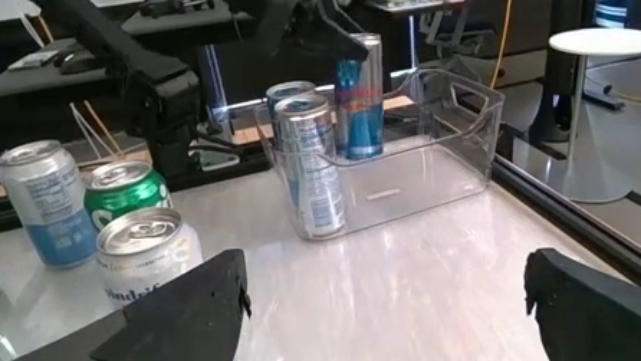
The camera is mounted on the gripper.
pixel 217,288 camera range ... 8.8 cm
distance from pixel 120,35 to pixel 269,209 ... 28.4 cm
pixel 118,0 or pixel 120,35 in front ... pixel 120,35
depth reading for pixel 190,166 ... 64.4 cm
depth of pixel 546,76 ... 252.4 cm
viewer distance to pixel 269,209 ... 55.5 cm
depth to pixel 245,227 ... 52.6 cm
